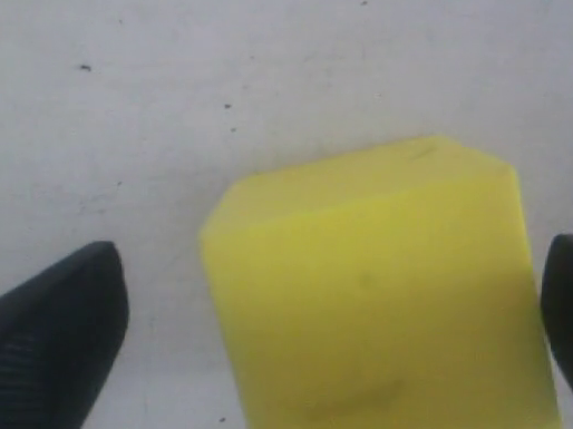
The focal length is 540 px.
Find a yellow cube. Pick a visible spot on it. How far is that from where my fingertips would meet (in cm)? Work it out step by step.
Where the fingertips would meet: pixel (327, 301), depth ≈ 12.1 cm
Yellow cube: pixel (370, 272), depth ≈ 9.7 cm
Ahead = object depth − fingertip depth = 9.7 − 12.1 = -2.4 cm
Right of the fingertips ≈ 0.8 cm
Down from the fingertips ≈ -1.1 cm
Distance = √(ahead² + right² + down²) = √((-2.4)² + 0.8² + (-1.1)²) = 2.8 cm
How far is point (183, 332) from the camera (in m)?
0.159
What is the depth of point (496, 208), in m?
0.098
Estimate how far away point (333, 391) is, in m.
0.099
